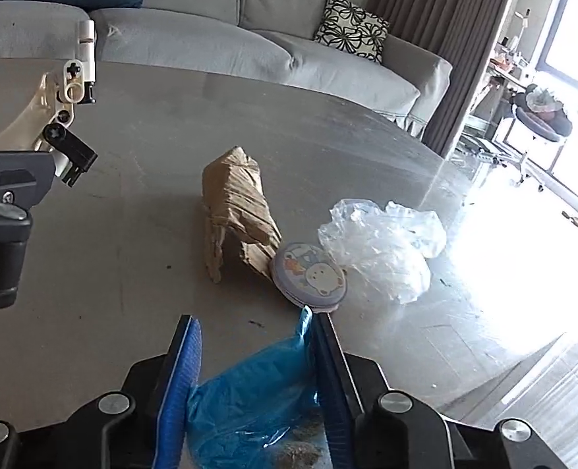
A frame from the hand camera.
crumpled blue plastic wrapper pixel: x=250, y=417
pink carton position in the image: Not in this picture.
crumpled brown paper package position in the image: x=240, y=213
